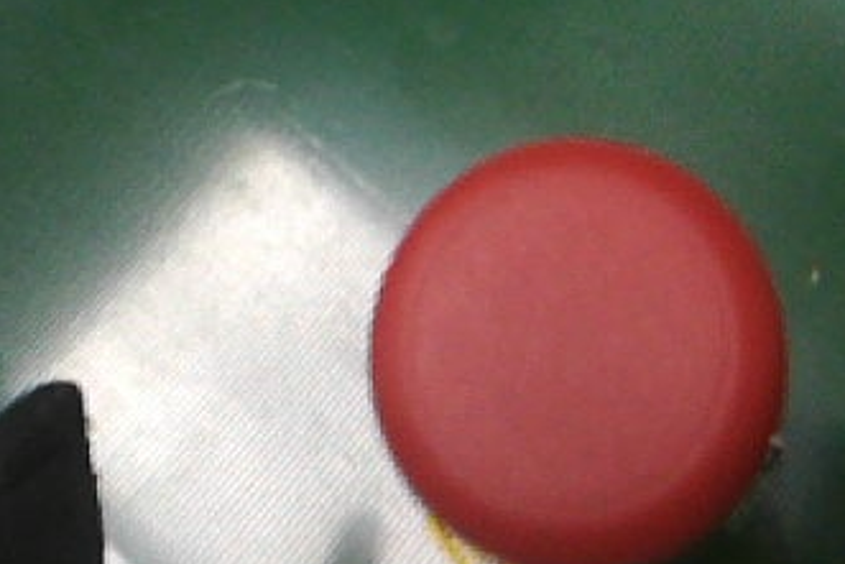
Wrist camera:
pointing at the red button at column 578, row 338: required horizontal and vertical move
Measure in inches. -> Approximately 0.2 in to the right and 0.9 in up.
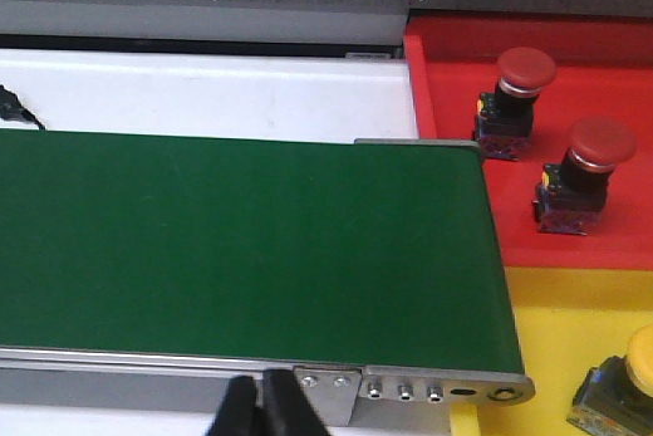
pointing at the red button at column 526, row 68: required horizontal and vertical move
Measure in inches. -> Approximately 6.8 in to the right and 1.6 in up.
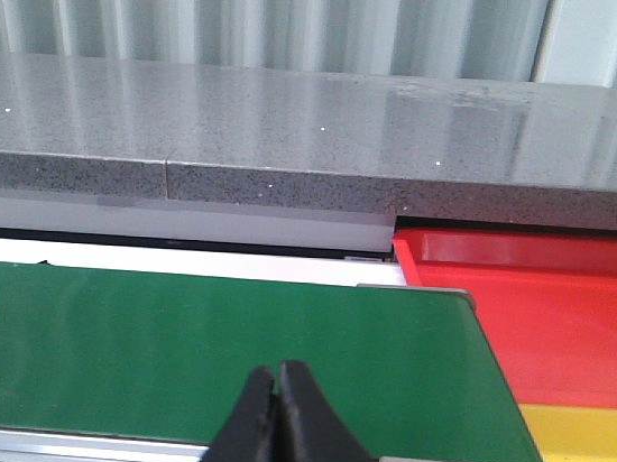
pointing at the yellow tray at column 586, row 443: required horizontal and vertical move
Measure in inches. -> Approximately 7.2 in to the right and 6.0 in down.
